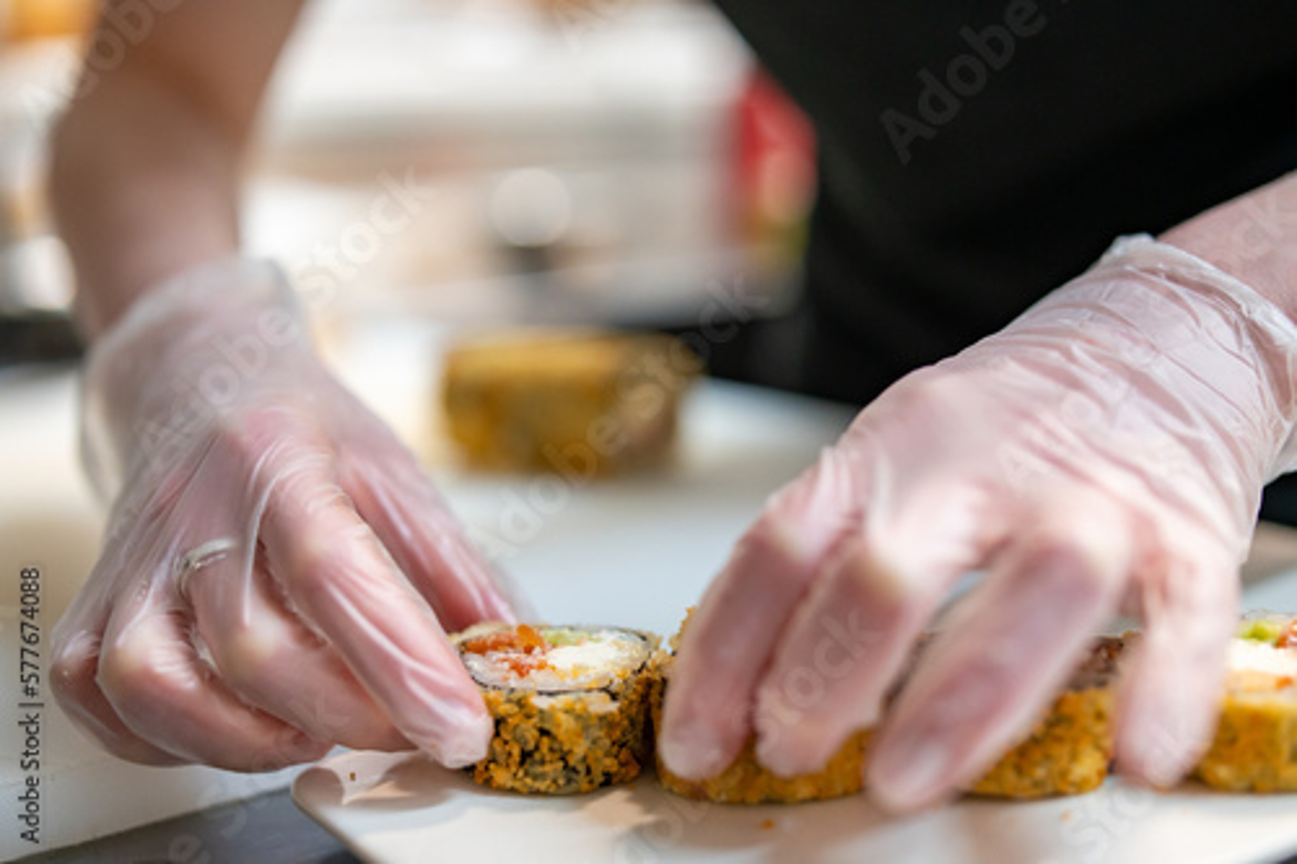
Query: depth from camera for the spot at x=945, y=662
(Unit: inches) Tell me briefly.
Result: Estimated at 19.4 in.
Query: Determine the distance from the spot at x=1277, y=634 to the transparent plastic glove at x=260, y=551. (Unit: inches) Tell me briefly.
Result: Roughly 10.5 in.
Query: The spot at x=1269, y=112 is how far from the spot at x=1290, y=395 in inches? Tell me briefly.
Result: 8.6 in
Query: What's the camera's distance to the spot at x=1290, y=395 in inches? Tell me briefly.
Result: Its depth is about 22.8 in.
